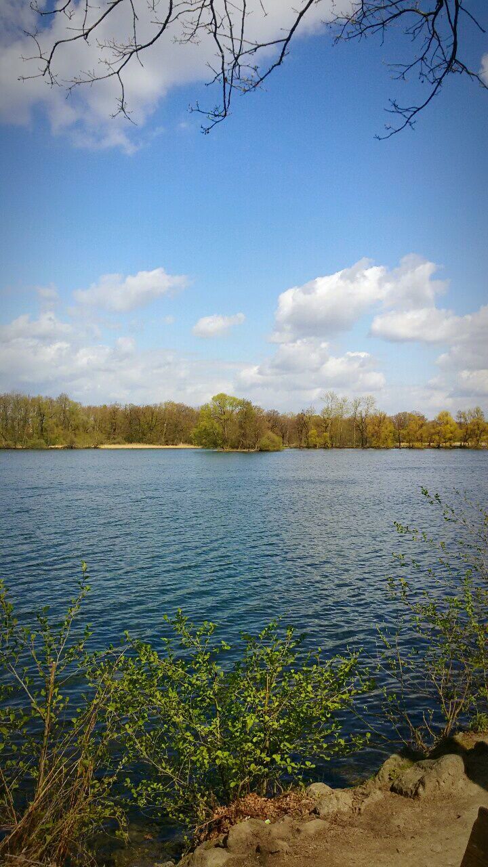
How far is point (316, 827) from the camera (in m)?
6.25
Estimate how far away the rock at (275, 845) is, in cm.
592.2
